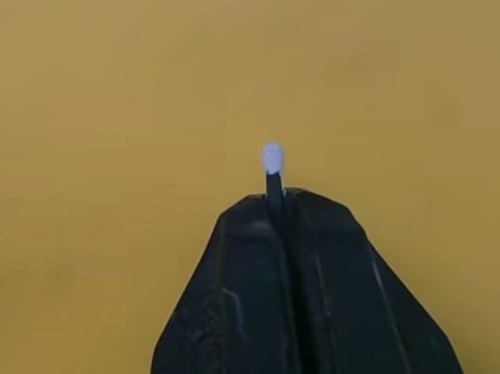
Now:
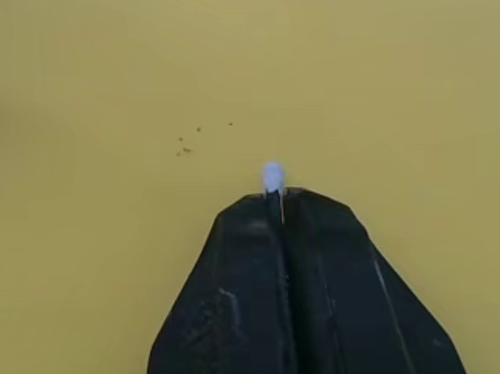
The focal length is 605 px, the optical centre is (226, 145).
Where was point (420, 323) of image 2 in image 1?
on the gripper
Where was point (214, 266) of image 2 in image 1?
on the gripper
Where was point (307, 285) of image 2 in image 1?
on the gripper
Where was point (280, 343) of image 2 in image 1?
on the gripper
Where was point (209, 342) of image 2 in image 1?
on the gripper
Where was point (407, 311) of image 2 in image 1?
on the gripper
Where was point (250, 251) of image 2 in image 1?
on the gripper
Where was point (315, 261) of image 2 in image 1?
on the gripper
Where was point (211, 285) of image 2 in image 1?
on the gripper
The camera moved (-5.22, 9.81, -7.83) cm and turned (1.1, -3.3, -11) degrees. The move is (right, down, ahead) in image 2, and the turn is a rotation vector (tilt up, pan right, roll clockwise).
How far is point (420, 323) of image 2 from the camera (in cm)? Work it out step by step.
Match in image 1: it moves with the camera, so can't triangulate
Estimated depth ≈ 6.8 cm
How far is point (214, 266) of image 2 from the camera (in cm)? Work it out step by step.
Match in image 1: it moves with the camera, so can't triangulate
Estimated depth ≈ 7.5 cm
